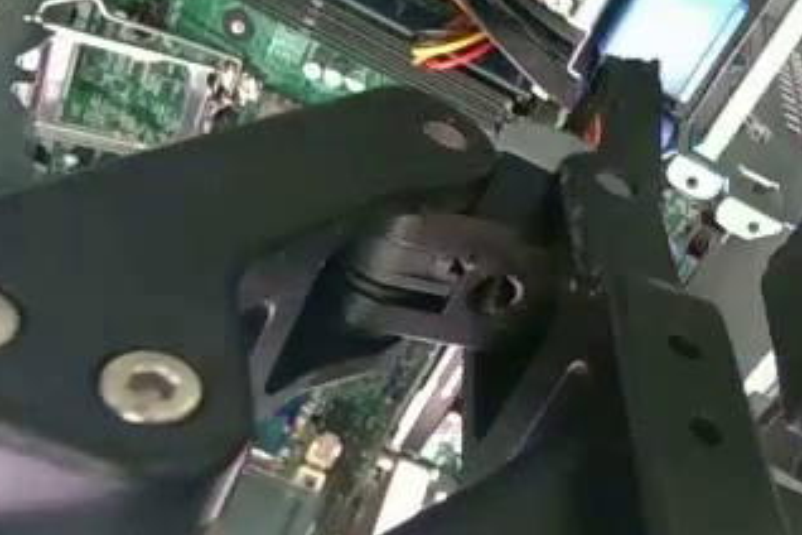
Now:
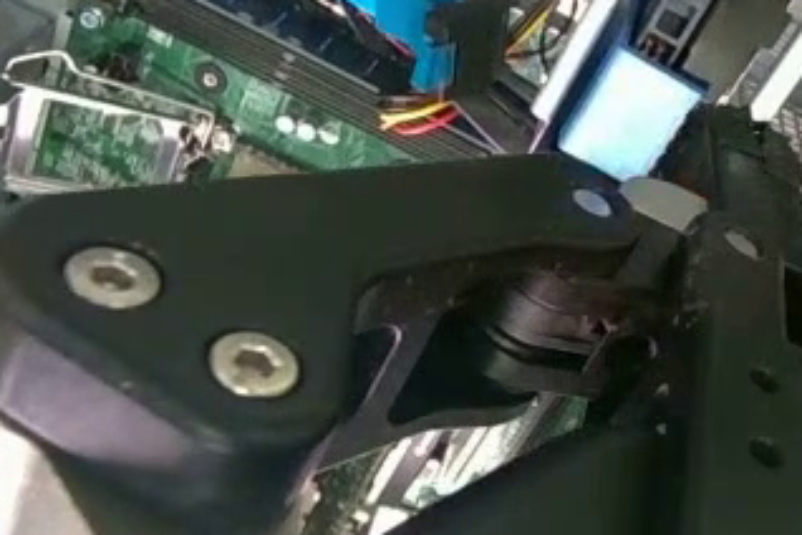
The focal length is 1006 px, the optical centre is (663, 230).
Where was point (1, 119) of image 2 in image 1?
[32, 63]
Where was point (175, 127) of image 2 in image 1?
[203, 74]
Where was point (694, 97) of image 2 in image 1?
[734, 3]
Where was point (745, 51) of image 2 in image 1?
out of view
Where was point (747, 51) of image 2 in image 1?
out of view
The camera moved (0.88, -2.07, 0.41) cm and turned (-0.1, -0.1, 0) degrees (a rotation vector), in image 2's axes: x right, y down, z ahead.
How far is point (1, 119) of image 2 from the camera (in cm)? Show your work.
In image 1: (32, 63)
Lens distortion: too large to triangulate
Estimated depth ≈ 33.9 cm
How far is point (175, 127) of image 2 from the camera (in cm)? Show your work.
In image 1: (203, 74)
Lens distortion: small
Corrected for the turn = (203, 74) rotated by (0.1, 0.1, 0) degrees = (205, 72)
Shift in y = 72 - 127 = -55 px
Pixels from centre = 72 - 230 = -158 px
Depth = (focal length * move down - pixels from centre * move ahead) / shift = (1006 * (-2.07) - (-158) * 0.41) / (-55) = (-2082.42 - (-64.78)) / (-55) = -2017.64 / (-55) = 36.7 cm
